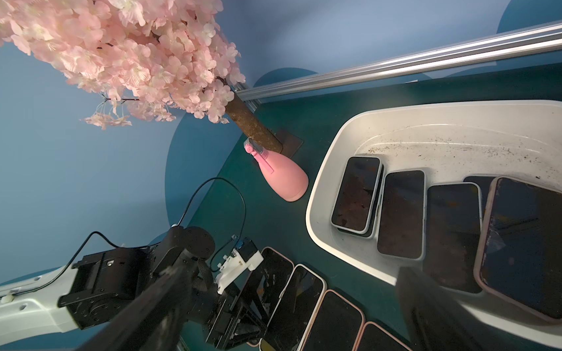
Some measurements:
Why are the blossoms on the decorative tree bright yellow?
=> The blossoms aren't yellow; they are pale pink.
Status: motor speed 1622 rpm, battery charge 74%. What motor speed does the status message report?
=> The reported motor speed is 1622 rpm.
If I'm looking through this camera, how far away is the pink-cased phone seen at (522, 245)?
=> 26.6 cm
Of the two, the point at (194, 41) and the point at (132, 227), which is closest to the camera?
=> the point at (194, 41)
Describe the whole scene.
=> A white bin with several dark-screened phones sits on a dark green surface, and more phones lie in a row near a black and white robot arm with cables. An artificial-looking tree with pink blossoms and a smooth pink object stand nearby. Behind them are a metal rail and a light blue wall with darker blue rounded shapes.
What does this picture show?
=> A robot arm works at a dark green surface with several phones laid out on it, next to a white bin holding more phones and a decorative tree with pink blossoms.
